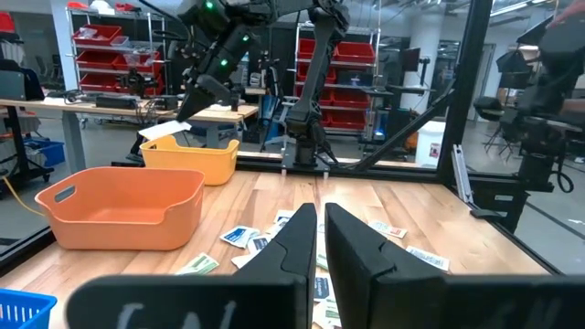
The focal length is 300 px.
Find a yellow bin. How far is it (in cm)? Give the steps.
Position in the image: (165, 155)
Edge pixels: (143, 157), (235, 163)
Size in pixels = √((235 − 143)² + (163 − 157)²) = 92 px
Actual size ≈ 19.4 cm
Distance = focal length × actual size / size in pixels = 300 × 19.4 / 92 = 63.3 cm
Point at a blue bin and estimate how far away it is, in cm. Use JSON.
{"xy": [25, 306], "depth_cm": 25.4}
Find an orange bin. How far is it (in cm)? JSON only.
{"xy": [114, 208], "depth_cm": 50.8}
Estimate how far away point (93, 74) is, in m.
4.329
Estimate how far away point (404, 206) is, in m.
0.615
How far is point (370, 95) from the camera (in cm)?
402.8
